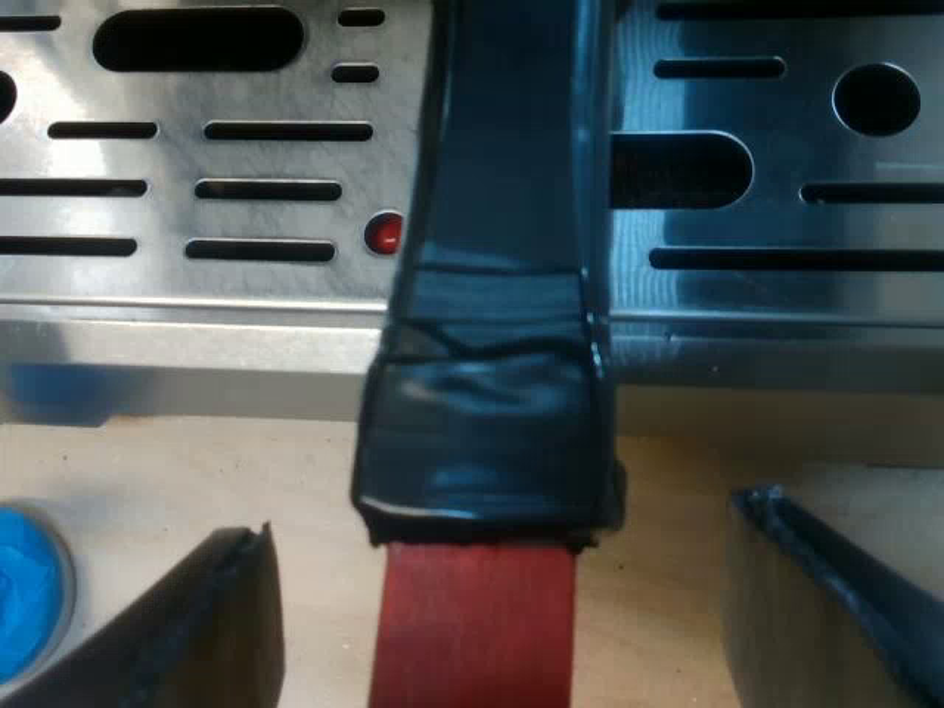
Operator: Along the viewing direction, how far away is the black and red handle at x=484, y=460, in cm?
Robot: approx. 8.7 cm
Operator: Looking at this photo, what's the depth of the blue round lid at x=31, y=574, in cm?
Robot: approx. 24.4 cm
